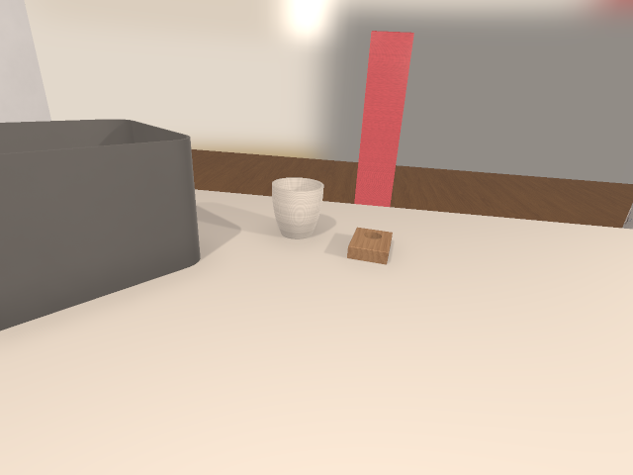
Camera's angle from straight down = 66 degrees
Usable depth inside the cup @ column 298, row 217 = 2.5 inches
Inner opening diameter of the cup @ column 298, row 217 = 2.3 inches
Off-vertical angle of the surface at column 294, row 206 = 4 degrees
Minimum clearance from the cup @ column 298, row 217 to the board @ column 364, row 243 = 2.0 inches
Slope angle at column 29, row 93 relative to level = 90 degrees
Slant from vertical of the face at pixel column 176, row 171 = 0 degrees
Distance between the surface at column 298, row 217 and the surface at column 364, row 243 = 3.4 inches
